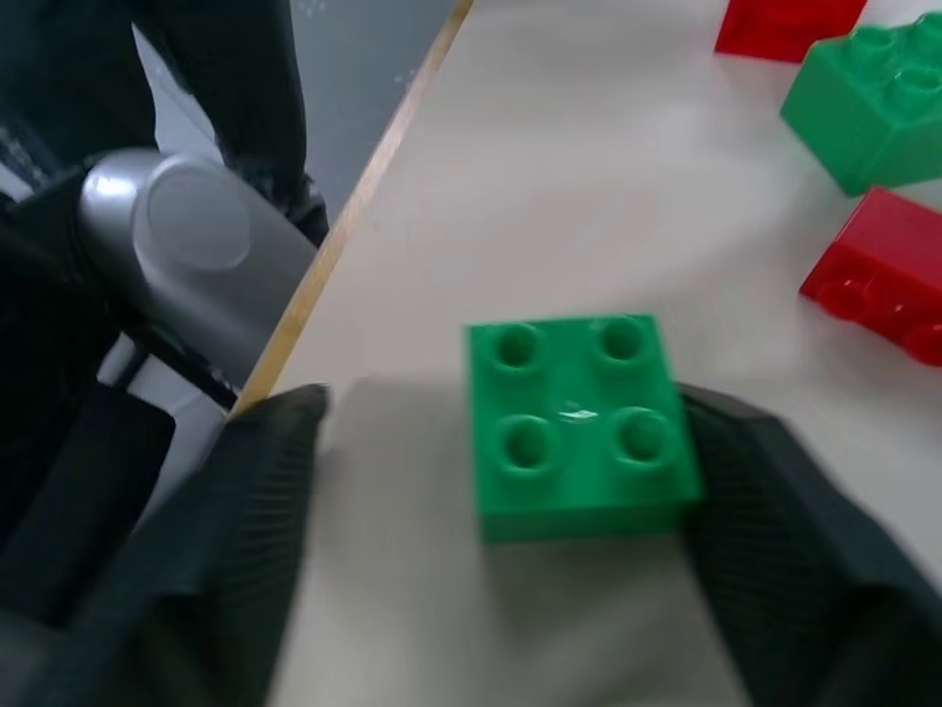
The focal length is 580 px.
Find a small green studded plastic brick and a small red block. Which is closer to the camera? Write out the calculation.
Small green studded plastic brick: at (583, 452), depth ≈ 7.8 cm
Small red block: at (877, 276), depth ≈ 10.3 cm
Comparison: 7.8 < 10.3
Answer: small green studded plastic brick
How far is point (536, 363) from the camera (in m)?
0.08
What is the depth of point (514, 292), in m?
0.12
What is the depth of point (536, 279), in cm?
12.1
